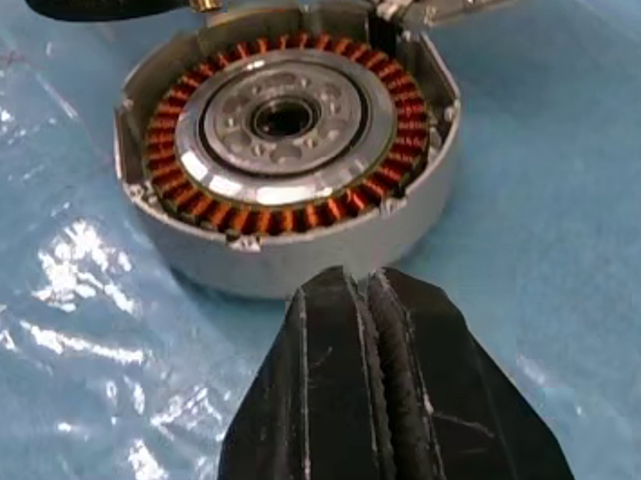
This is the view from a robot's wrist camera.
is pixel x=356, y=168 behind pixel x=161, y=73 depth-wise
No.
From the viewpoint of this shot, is the motor housing near x=289, y=148 under 76 millimetres away?
No.
Is pixel x=15, y=341 or pixel x=60, y=69 the nearer one?
Pixel x=15, y=341.
Report the depth value at pixel x=201, y=314.
196 millimetres.
How far is the motor housing near x=289, y=148 to pixel x=201, y=314?
52 millimetres.
How far are pixel x=73, y=360 and pixel x=15, y=341 from each other?
19 millimetres.
